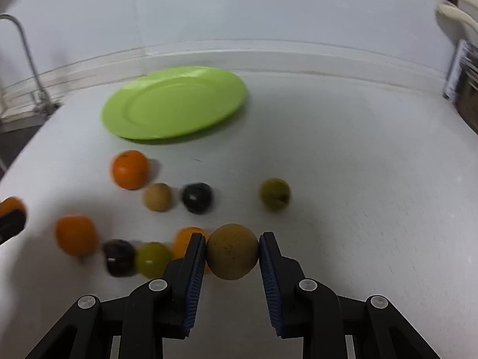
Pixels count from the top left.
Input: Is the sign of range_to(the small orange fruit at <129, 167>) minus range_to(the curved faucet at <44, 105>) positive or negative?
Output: negative
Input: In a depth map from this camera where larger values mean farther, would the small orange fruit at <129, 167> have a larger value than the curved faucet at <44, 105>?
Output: no
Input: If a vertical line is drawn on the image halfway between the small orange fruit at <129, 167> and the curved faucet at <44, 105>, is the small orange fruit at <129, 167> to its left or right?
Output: right
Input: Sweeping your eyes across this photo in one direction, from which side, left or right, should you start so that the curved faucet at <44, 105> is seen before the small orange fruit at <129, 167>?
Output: left
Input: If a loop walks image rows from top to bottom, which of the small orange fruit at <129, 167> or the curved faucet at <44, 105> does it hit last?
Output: the small orange fruit
